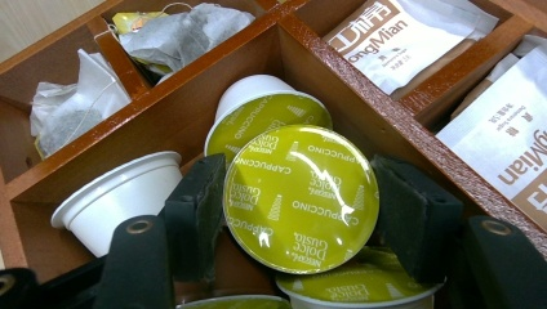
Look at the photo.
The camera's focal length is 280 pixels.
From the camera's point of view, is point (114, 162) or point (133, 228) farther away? Point (114, 162)
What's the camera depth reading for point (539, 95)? About 0.096 meters
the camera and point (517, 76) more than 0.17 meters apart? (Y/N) N
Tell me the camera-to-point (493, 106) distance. About 0.096 meters
